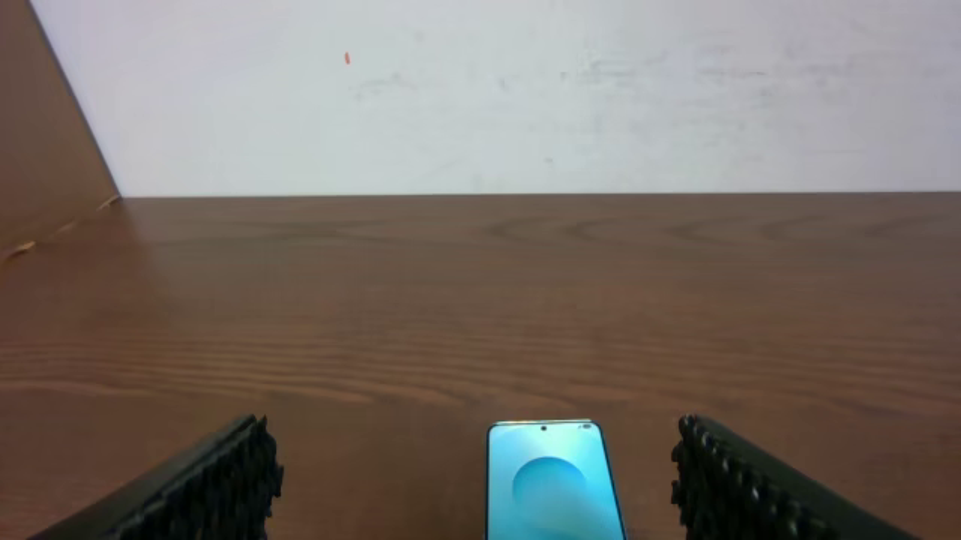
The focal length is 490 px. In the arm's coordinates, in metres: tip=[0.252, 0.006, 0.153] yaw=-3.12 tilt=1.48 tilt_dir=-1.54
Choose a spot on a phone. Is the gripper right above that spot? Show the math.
Phone: at (551, 495)
Where the gripper would land: below the picture
Error right in the picture ≈ 0.032 m
Error up in the picture ≈ 0.093 m
Picture right, in the arm's axes = (cos(yaw), sin(yaw)) = (cos(-3.12), sin(-3.12)) = (-1.000, -0.022)
Picture up, in the arm's axes = (-sin(yaw), cos(yaw)) = (0.022, -1.000)
Move = error right × picture right + error up × picture up = 0.032 × (-1.000, -0.022) + 0.093 × (0.022, -1.000) = (-0.030, -0.094) m
New position = tip + move = (0.252, 0.006) + (-0.030, -0.094) = (0.222, -0.088) m
Length of the move = √((-0.030)² + (-0.094)²) = 0.099 m
Lined up (within 0.02 m)? 0.099 ≥ 0.02, so no
